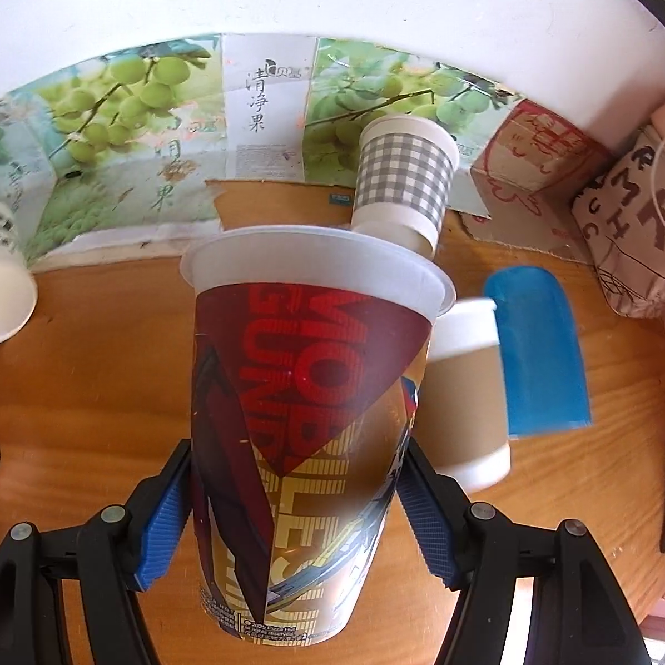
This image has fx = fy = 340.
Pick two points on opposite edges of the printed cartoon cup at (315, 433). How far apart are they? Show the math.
Physical size ≈ 5.8 cm
Endpoints: (192, 440), (410, 429)
Size in the image = sqrt((410 - 192)^2 + (440 - 429)^2) = 218 px
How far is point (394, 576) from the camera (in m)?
0.16
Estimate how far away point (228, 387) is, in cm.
7.9
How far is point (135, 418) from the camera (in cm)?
17.3
